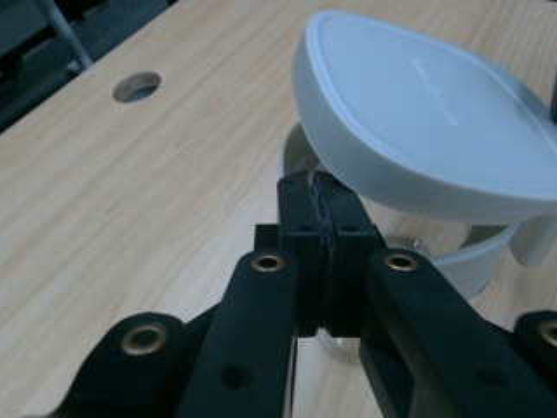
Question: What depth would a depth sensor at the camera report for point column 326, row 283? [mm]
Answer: 88 millimetres

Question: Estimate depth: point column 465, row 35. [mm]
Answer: 335 millimetres

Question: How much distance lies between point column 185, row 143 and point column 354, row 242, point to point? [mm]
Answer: 256 millimetres

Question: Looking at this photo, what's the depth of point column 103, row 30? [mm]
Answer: 1934 millimetres

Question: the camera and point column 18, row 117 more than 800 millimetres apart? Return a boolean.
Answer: True

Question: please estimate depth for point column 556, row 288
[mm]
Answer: 194 millimetres

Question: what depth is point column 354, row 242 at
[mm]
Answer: 85 millimetres

